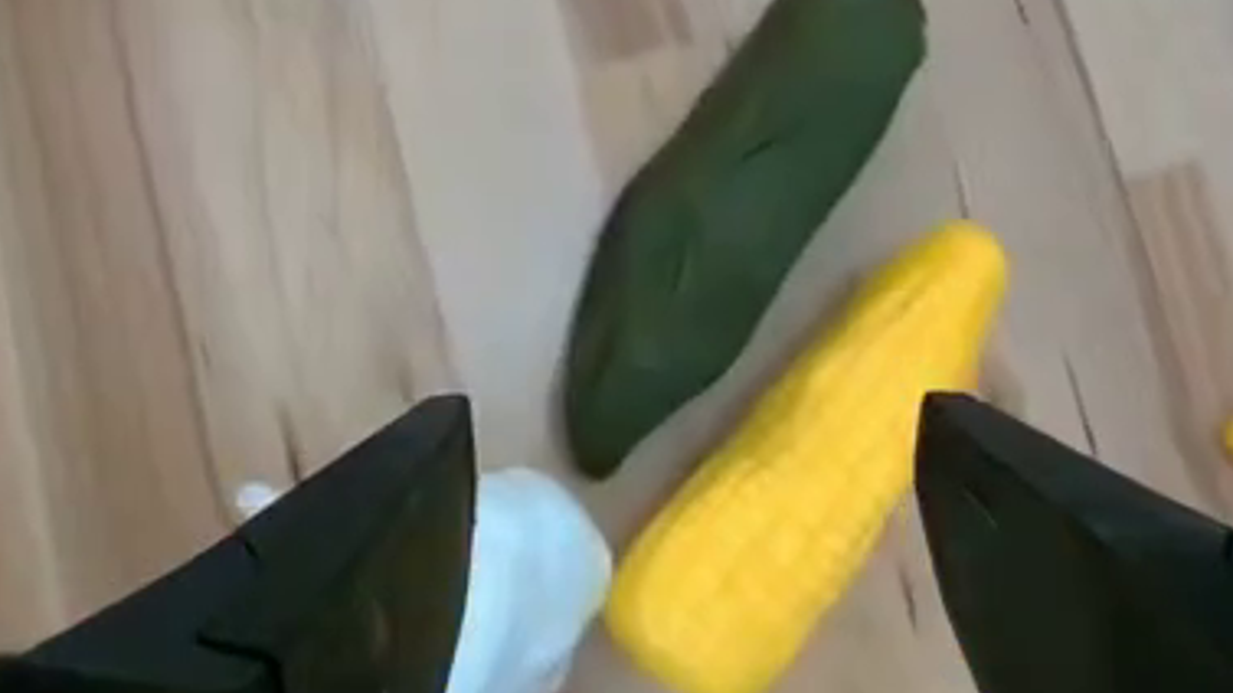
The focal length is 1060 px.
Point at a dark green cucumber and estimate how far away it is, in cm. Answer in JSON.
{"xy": [747, 210], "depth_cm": 22.1}
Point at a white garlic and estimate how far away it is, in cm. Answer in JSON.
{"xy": [515, 603], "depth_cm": 18.3}
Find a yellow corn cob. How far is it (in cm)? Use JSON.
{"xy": [812, 472], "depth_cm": 21.0}
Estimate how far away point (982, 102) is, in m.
0.268
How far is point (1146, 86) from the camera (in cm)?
27.7
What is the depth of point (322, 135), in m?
0.240
